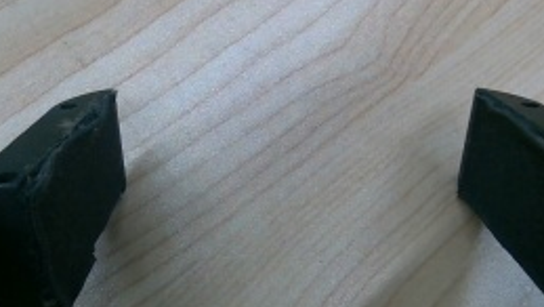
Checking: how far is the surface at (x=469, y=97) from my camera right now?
About 11.3 centimeters

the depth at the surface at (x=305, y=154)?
About 10.6 centimeters

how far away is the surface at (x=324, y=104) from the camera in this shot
About 11.1 centimeters

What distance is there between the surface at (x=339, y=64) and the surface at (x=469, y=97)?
About 3.3 centimeters

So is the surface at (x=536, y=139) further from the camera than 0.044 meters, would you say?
Yes

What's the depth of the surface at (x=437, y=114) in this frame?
About 11.1 centimeters

